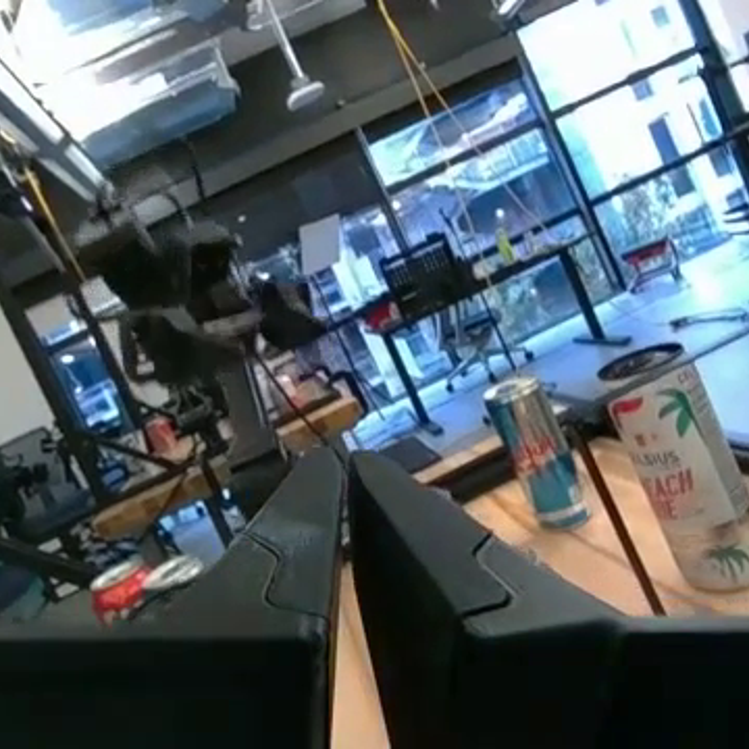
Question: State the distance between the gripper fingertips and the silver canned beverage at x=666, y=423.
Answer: 0.376 m

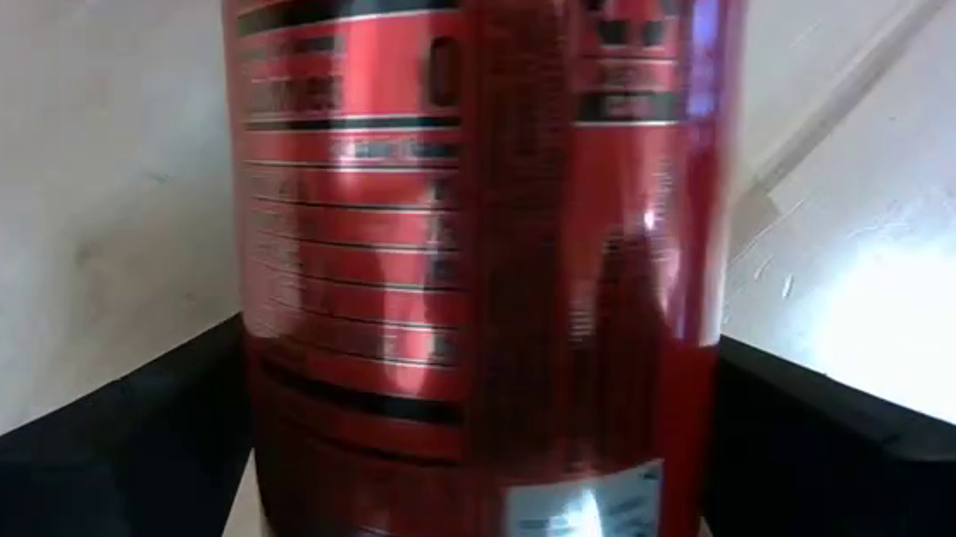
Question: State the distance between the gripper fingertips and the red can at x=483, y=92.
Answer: 0.060 m

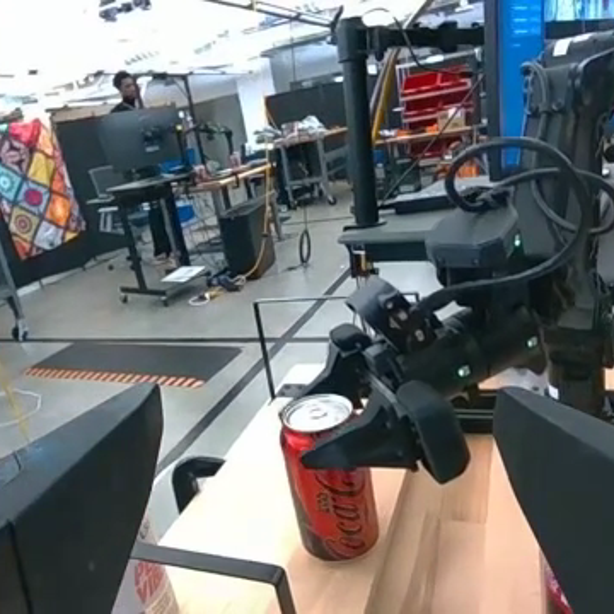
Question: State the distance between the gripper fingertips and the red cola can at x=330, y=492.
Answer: 0.335 m

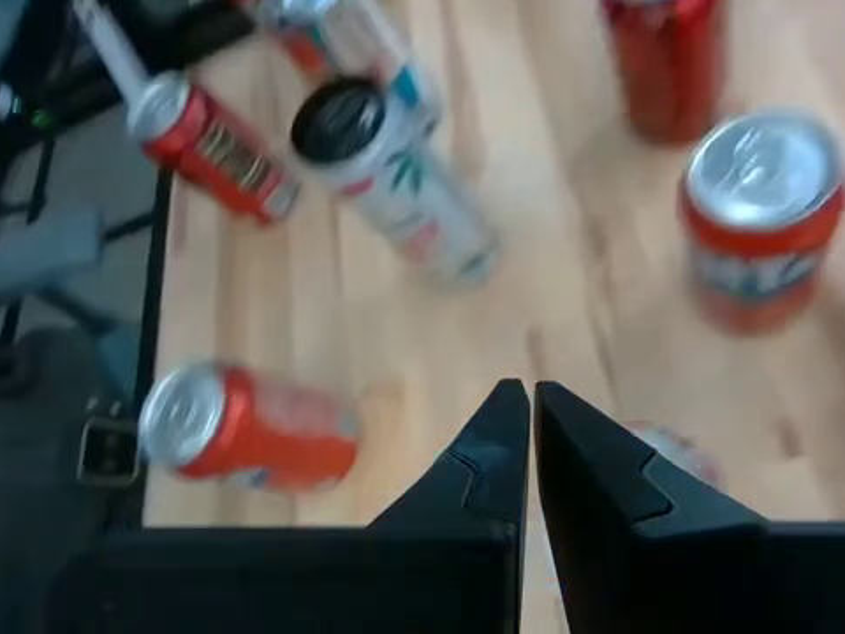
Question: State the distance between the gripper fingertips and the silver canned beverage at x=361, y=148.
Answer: 0.195 m

